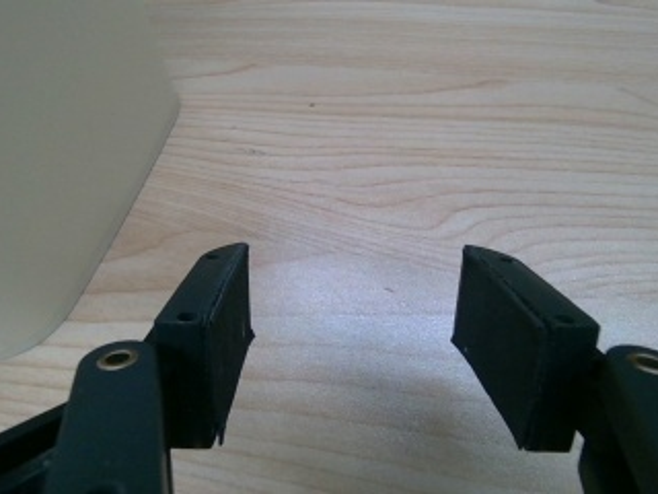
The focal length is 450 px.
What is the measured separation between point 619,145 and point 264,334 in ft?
0.480

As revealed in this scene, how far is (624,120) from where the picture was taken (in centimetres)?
17.4

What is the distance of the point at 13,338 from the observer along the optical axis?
0.138 metres

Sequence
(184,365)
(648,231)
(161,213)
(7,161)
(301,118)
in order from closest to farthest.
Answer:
(184,365) < (7,161) < (648,231) < (161,213) < (301,118)

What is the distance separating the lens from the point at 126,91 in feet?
0.532

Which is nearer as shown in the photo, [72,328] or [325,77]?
[72,328]

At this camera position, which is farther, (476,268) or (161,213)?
(161,213)

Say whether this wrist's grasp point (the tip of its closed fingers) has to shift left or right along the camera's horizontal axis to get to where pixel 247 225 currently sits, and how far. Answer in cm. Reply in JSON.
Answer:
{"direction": "left", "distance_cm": 3.5}

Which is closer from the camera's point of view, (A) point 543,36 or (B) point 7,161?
(B) point 7,161

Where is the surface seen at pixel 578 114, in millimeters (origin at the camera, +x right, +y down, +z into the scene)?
(98, -52, 178)

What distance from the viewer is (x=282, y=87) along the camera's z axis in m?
0.203

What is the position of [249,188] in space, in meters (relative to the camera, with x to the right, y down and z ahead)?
(-0.031, -0.023, 0.173)

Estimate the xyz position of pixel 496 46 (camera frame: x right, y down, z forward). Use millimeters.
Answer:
(76, -91, 204)

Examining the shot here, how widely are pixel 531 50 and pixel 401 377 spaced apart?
0.159m

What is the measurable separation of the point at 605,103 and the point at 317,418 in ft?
0.535

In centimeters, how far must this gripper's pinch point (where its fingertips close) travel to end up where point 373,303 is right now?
3.4

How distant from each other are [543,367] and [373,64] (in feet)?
0.556

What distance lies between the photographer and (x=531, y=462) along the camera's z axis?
0.382ft

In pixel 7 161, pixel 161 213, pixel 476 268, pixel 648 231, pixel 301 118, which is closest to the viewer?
pixel 476 268

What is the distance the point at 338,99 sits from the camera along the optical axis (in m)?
0.195

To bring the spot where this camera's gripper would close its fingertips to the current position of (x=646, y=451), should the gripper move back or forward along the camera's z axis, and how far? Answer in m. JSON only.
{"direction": "back", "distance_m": 0.060}

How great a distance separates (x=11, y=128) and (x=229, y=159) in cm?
7.9

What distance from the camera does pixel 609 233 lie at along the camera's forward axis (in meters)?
0.149

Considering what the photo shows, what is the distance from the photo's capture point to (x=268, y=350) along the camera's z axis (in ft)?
0.454

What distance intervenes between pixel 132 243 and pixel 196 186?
33mm

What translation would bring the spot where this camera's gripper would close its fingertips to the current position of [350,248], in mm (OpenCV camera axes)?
(2, -6, 42)

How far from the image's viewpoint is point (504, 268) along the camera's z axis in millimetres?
89
